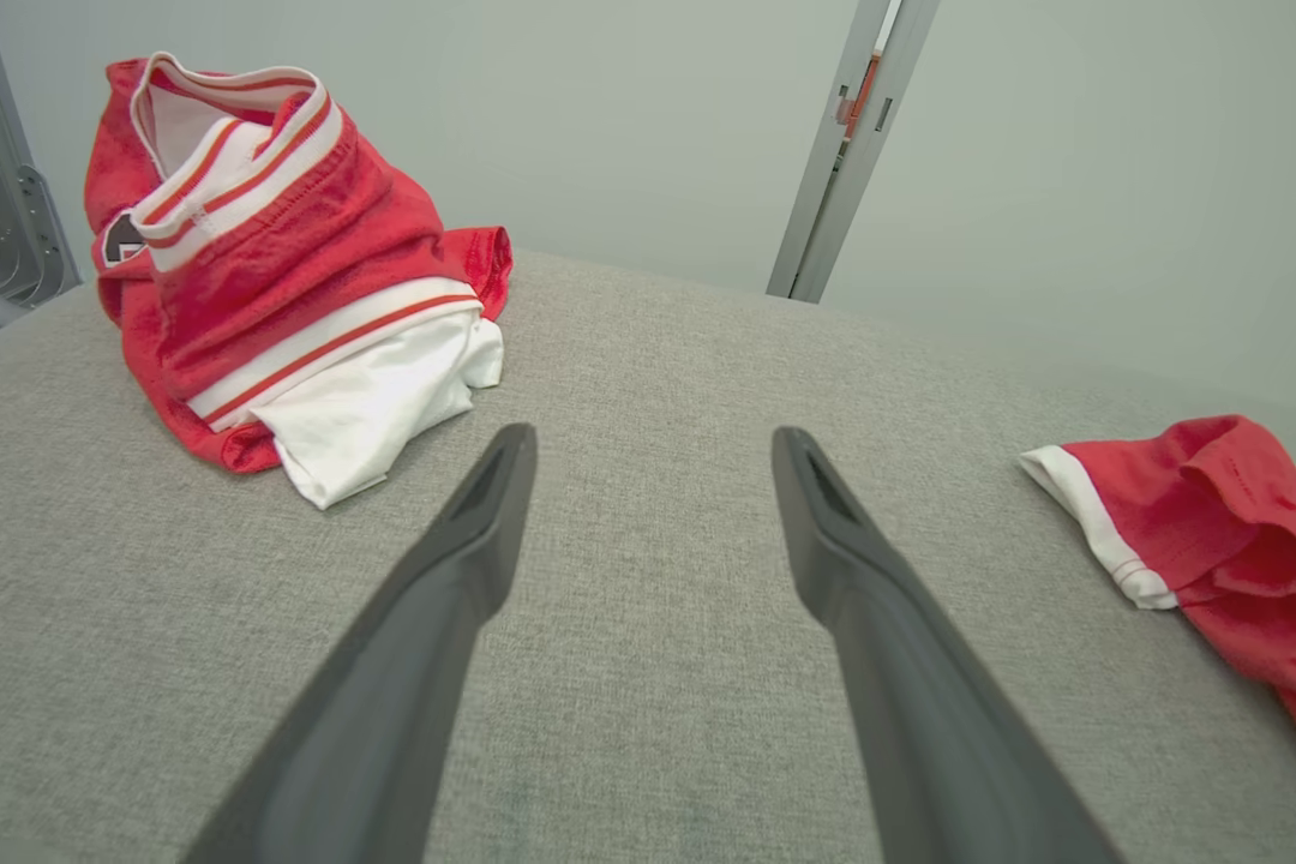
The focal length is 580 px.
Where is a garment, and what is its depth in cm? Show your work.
Location: (276, 253)
Edge pixels: (155, 406), (368, 143)
Span in the image = √((368 − 155)² + (406 − 143)²) = 338 px
Physical span ≈ 13.4 cm
Distance from the camera = focal length × physical span / span in the image = 580 × 13.4 / 338 = 23.0 cm
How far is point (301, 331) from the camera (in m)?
0.23
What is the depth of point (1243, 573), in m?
0.22
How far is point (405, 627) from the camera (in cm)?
6.8
